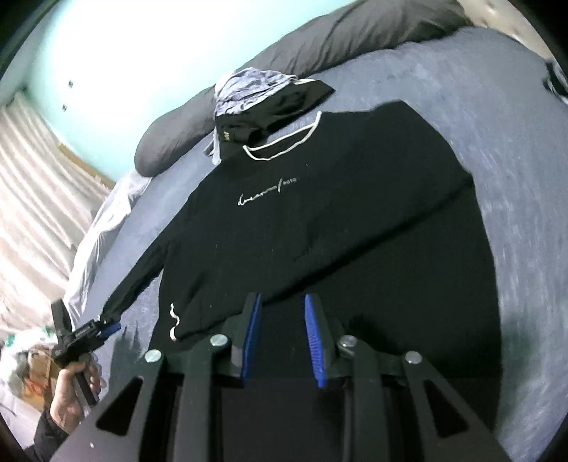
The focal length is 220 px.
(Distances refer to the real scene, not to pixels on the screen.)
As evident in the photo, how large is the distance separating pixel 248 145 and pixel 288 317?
383 mm

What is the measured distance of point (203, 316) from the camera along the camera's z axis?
23.7 cm

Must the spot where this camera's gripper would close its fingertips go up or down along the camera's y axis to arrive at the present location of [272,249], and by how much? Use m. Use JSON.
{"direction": "up", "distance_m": 0.031}

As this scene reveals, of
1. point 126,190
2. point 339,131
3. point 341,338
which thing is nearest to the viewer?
point 341,338

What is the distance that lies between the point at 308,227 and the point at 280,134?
308 mm

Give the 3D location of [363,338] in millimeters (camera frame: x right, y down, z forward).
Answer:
(58, 68, 138)

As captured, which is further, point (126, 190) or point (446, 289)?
point (126, 190)

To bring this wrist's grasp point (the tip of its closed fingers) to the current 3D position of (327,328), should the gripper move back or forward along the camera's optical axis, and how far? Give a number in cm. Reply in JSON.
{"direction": "back", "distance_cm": 4.1}

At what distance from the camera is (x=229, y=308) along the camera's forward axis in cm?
21.9

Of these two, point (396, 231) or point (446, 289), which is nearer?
point (446, 289)

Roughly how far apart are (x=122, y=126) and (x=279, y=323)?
1734 millimetres

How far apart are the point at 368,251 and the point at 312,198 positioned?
9.1 centimetres

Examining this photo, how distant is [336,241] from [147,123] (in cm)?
153.2

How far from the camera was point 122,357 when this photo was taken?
1.036ft

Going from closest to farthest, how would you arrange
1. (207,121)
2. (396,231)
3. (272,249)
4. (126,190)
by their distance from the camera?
1. (396,231)
2. (272,249)
3. (207,121)
4. (126,190)

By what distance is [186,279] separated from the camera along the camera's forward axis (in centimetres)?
29.8

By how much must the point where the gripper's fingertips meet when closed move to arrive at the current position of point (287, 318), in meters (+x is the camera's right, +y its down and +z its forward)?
(0.003, 0.028, 0.051)

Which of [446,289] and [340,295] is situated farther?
[340,295]

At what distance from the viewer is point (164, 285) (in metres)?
0.327

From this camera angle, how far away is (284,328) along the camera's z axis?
0.176m

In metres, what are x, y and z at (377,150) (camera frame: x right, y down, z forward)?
(0.108, -0.107, 0.216)

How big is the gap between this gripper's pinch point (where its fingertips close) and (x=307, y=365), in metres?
0.060

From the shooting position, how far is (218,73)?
0.838 meters

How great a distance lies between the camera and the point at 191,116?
0.804 metres

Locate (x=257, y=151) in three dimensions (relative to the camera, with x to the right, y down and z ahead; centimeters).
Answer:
(-4.9, -18.2, 40.1)

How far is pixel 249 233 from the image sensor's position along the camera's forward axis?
266 millimetres

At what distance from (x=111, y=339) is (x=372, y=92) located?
824mm
